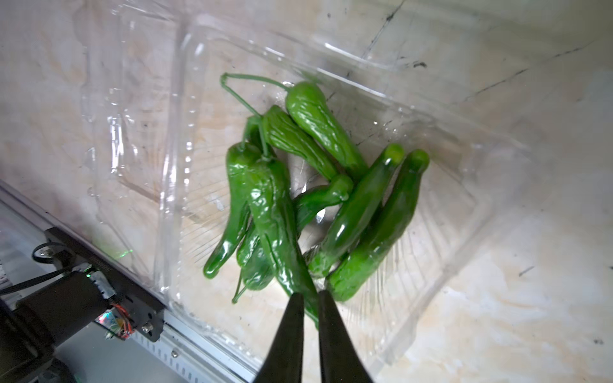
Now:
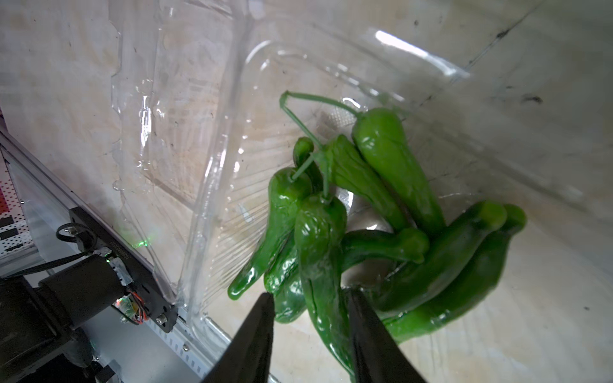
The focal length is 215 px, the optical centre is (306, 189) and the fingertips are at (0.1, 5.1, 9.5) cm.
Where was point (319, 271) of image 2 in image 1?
[271, 223]
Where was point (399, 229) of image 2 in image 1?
[332, 178]
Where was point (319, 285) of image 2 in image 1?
[275, 238]
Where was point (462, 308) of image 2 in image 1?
[391, 237]
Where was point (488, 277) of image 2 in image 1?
[406, 208]
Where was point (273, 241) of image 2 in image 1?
[237, 214]
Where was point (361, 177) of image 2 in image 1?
[295, 138]
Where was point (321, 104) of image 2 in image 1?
[261, 86]
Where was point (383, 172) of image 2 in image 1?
[312, 133]
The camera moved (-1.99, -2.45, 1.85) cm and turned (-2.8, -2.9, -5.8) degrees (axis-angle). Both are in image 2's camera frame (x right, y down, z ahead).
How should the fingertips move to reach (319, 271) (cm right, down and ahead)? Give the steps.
In image 1: (271, 223)
Lens distortion: small
With the camera's turn undone = (271, 223) rotated by (2.8, 2.9, 5.8) degrees = (280, 209)
Disparity in y = 209 − 271 = -62 px
Pixels from centre = 209 − 189 = 20 px
Depth = (focal length × move down − pixels from centre × move ahead) / disparity = (215 × (-2.45) − 20 × 1.85) / (-62) = (-526.75 − 37) / (-62) = -563.75 / (-62) = 9.1 cm
Right of the camera ≈ 0.5 cm
Down from the camera ≈ 3.3 cm
From the fingertips = (right, down, depth) − fingertips = (0.5, 3.3, 9.1) − (0.1, 5.1, 9.5) = (0.4, -1.8, -0.4) cm
Between the fingers? maybe
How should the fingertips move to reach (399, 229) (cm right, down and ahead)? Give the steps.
In image 1: (332, 178)
Lens distortion: small
With the camera's turn undone = (332, 178) rotated by (2.8, 2.9, 5.8) degrees = (345, 171)
Disparity in y = 171 − 229 = -58 px
Pixels from centre = 171 − 189 = -18 px
Depth = (focal length × move down − pixels from centre × move ahead) / disparity = (215 × (-2.45) − (-18) × 1.85) / (-58) = (-526.75 − (-33.3)) / (-58) = -493.45 / (-58) = 8.5 cm
Right of the camera = (x − centre x) × depth / focal length = (399 − 306) × 8.5 / 215 = 3.7 cm
Down from the camera = (y − centre y) × depth / focal length = (229 − 189) × 8.5 / 215 = 1.6 cm
From the fingertips = (right, down, depth) − fingertips = (3.7, 1.6, 8.5) − (0.1, 5.1, 9.5) = (3.6, -3.5, -1.0) cm
Between the fingers? no
